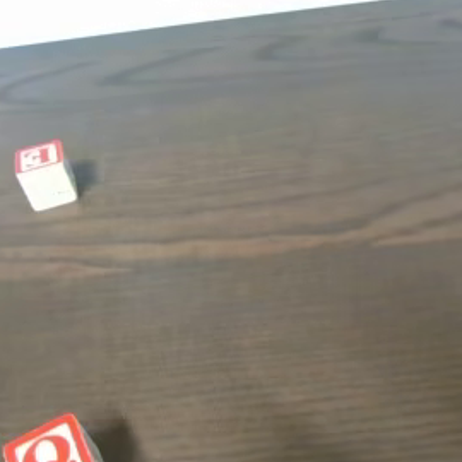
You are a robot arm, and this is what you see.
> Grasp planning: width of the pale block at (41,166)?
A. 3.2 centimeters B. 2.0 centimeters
A. 3.2 centimeters
